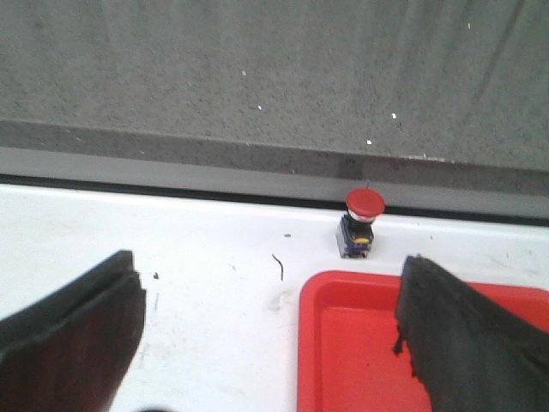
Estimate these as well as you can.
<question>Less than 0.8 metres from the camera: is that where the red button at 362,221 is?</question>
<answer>Yes</answer>
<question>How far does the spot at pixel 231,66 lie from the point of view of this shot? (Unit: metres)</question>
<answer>0.572</answer>
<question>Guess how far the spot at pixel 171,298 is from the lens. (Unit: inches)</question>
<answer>16.2</answer>
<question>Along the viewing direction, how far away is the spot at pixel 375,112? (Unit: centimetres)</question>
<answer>50.9</answer>
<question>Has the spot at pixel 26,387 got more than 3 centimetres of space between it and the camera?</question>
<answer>Yes</answer>
